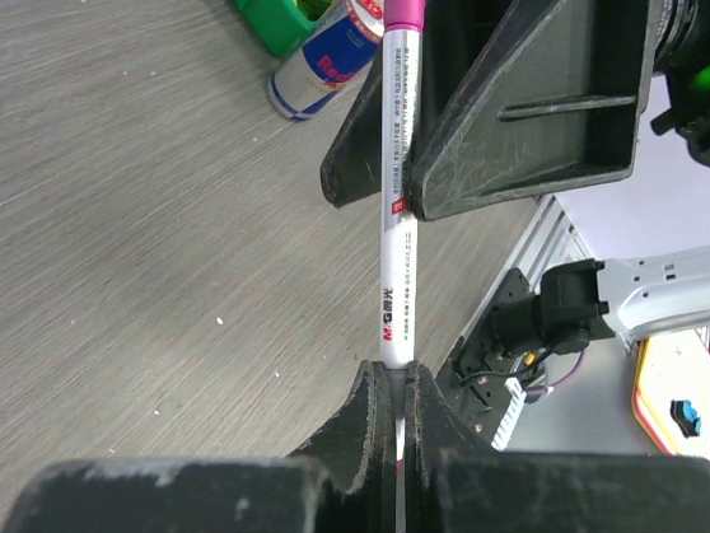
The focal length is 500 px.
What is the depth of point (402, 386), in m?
0.122
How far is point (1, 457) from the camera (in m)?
0.277
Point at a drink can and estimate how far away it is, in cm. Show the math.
Location: (344, 43)
Edge pixels: (309, 38), (352, 76)
Size in pixels = √((352 − 309)² + (76 − 38)²) = 57 px
Real size ≈ 4.5 cm
Distance from the camera = focal length × real size / size in pixels = 500 × 4.5 / 57 = 39.5 cm
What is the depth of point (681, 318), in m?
0.472
